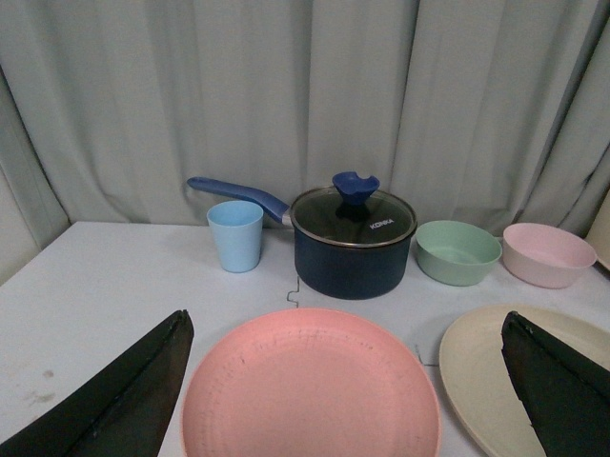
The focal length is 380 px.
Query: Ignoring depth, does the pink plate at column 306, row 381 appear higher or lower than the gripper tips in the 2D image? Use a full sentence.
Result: In the 2D image, the pink plate at column 306, row 381 appears lower than the gripper tips.
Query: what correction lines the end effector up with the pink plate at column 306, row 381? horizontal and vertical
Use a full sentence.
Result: In the plane at right angles to the fingers, the tool must move to align with the pink plate at column 306, row 381 by 0.7 cm left and 25.6 cm down.
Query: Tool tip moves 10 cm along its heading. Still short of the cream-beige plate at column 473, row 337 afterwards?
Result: yep
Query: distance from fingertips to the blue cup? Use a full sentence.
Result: From the fingertips, the distance to the blue cup comes to 41.6 cm.
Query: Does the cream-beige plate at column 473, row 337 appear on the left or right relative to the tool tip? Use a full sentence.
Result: To center on the cream-beige plate at column 473, row 337, the arm must translate right.
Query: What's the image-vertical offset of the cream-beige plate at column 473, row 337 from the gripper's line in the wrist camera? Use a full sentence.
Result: The vertical component of the cream-beige plate at column 473, row 337's offset from the gripper axis, in the wrist image, is 25.0 cm down.
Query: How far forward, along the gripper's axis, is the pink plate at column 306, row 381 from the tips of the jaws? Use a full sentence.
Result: The along-axis distance from the fingertips to the pink plate at column 306, row 381 works out to 18.4 cm.
